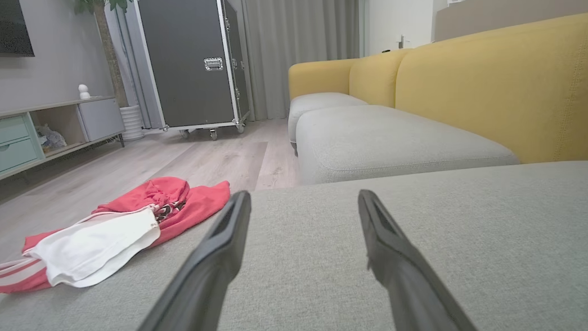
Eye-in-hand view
Pixel <71, 106> lies at roughly 7.3 ft from the camera.
The camera sees the low TV cabinet at <10, 136> at a depth of 5.4 ft.
Along the camera's viewing axis, the black flight case at <189, 58> is 8.2 ft out.
The depth of pixel <261, 246> is 1.1 ft.
